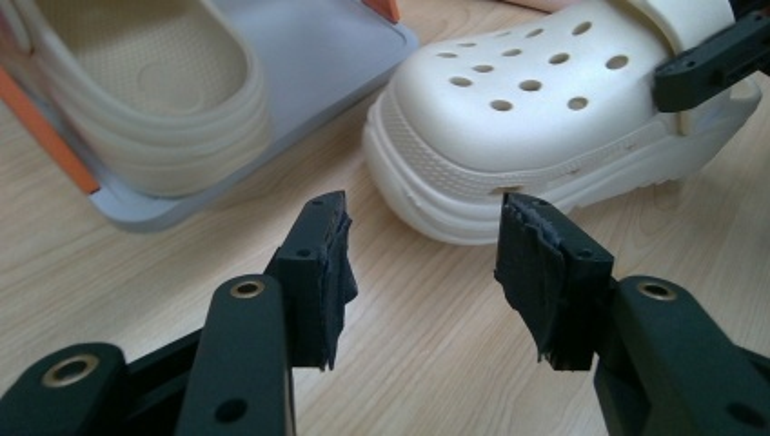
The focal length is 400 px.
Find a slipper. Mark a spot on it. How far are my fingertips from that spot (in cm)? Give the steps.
Where the fingertips would meet: at (420, 225), depth ≈ 11.2 cm
Slipper: at (142, 68), depth ≈ 19.9 cm
Forward = object depth - fingertip depth = 19.9 - 11.2 = 8.7 cm
Right of the fingertips ≈ -13.4 cm
Down from the fingertips ≈ -7.9 cm
Distance = √(forward² + right² + down²) = √(8.7² + (-13.4)² + (-7.9)²) = 17.8 cm
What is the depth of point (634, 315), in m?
0.065
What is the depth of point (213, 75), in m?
0.201
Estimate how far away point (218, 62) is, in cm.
20.2
